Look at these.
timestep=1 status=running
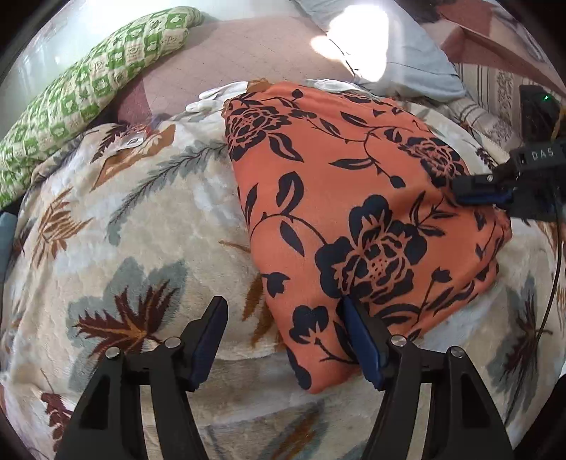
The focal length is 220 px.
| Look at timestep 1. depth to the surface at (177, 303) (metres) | 0.141 |
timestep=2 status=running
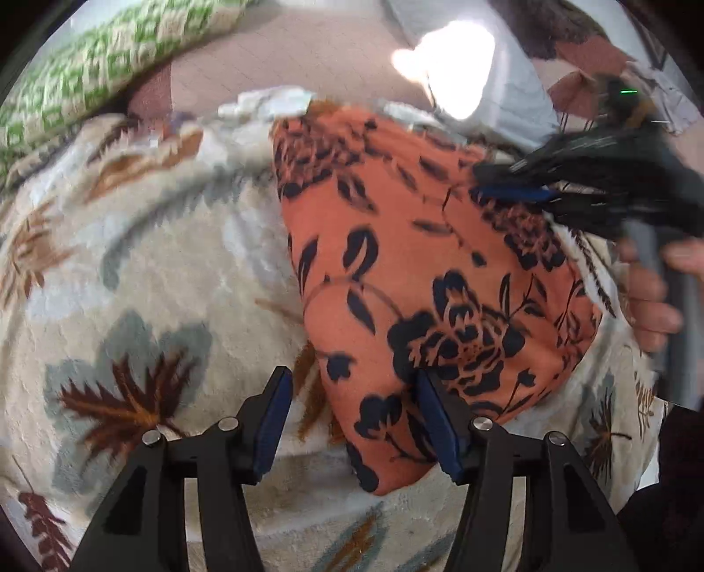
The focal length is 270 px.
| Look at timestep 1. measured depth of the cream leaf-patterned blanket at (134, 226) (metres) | 0.181 |
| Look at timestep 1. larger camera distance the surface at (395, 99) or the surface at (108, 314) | surface at (395, 99) |
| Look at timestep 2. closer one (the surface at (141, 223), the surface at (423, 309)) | surface at (423, 309) |
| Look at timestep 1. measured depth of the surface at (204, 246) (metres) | 0.169 |
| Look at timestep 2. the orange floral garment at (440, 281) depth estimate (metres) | 0.131 |
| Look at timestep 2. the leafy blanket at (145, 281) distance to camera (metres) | 0.149 |
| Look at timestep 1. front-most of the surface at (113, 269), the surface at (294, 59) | surface at (113, 269) |
